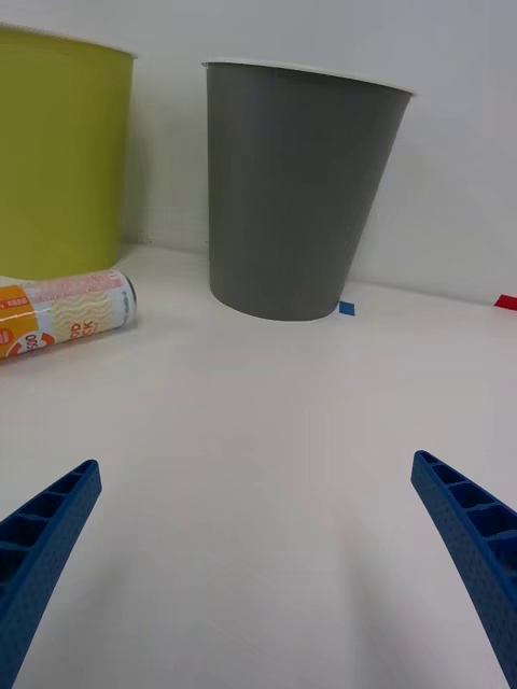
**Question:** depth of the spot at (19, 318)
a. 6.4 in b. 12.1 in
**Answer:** b

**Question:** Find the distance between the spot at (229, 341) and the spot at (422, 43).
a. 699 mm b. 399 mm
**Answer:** b

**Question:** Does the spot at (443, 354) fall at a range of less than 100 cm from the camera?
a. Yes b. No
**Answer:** a

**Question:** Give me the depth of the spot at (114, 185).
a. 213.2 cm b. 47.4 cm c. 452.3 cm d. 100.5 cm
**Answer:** b

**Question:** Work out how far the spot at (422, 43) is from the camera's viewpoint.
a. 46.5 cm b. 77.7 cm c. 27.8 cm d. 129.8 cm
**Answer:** a

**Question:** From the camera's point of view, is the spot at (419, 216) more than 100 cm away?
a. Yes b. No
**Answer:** b

